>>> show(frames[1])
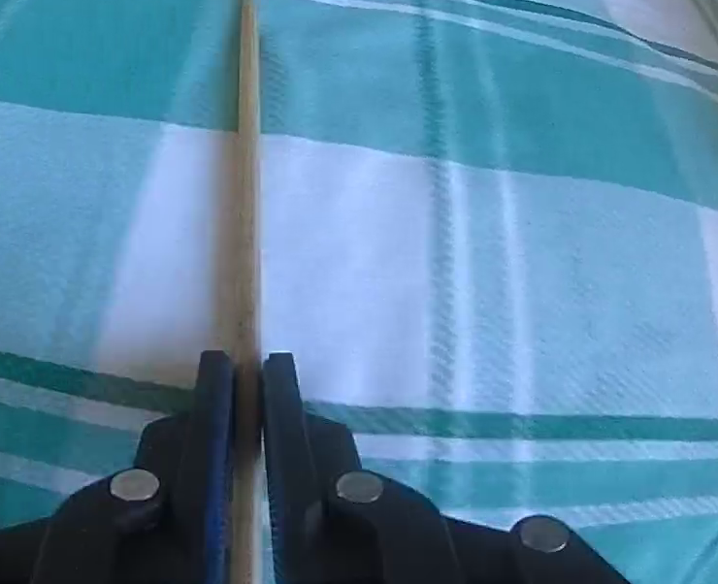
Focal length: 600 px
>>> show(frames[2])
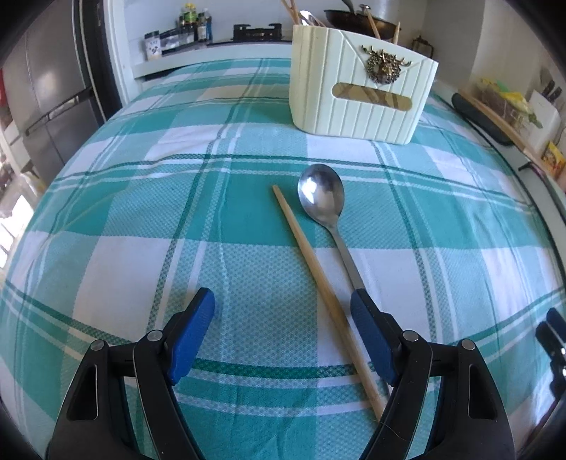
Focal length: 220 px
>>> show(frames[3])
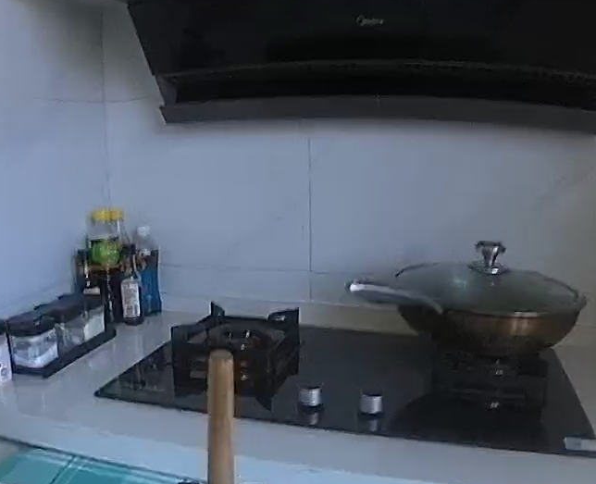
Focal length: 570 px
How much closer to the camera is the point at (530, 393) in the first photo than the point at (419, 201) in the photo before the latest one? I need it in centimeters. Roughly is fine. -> 3
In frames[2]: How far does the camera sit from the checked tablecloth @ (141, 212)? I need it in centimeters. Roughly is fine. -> 15
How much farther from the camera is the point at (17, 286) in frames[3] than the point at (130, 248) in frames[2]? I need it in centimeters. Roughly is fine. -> 84
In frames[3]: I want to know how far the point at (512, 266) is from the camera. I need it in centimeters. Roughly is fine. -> 110
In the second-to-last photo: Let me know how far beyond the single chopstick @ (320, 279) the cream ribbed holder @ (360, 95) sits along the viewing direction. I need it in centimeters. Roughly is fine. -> 6
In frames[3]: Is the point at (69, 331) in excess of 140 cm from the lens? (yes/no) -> no
